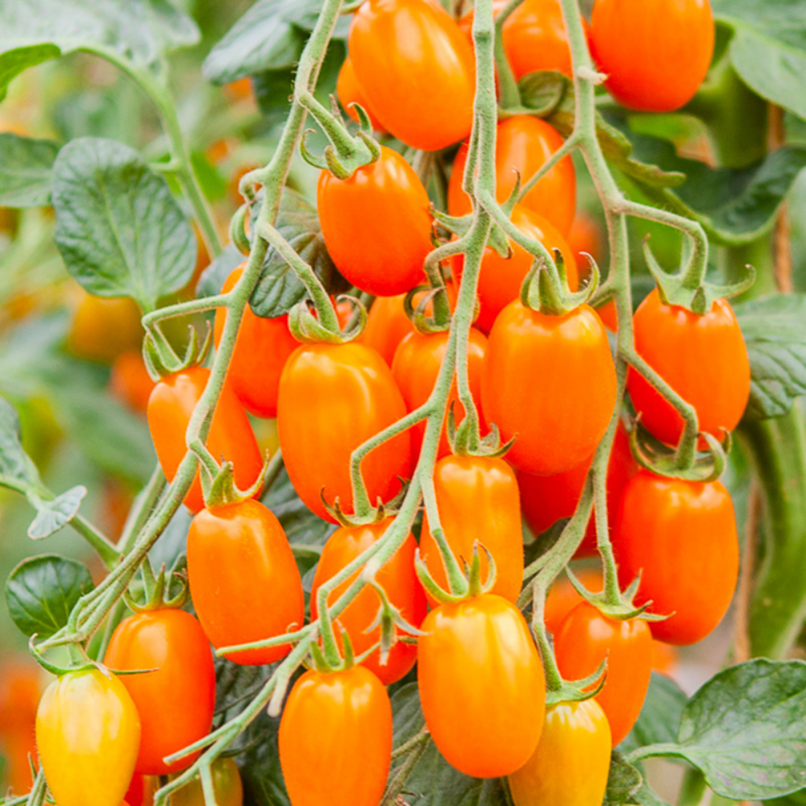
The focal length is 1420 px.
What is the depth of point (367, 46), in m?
0.34
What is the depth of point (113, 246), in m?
0.40
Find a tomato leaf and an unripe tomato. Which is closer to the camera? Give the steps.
Tomato leaf: at (119, 222), depth: about 39.9 cm
Unripe tomato: at (480, 685), depth: about 28.3 cm
Compare the depths: 28.3 < 39.9
Closer: unripe tomato
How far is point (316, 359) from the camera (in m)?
0.32
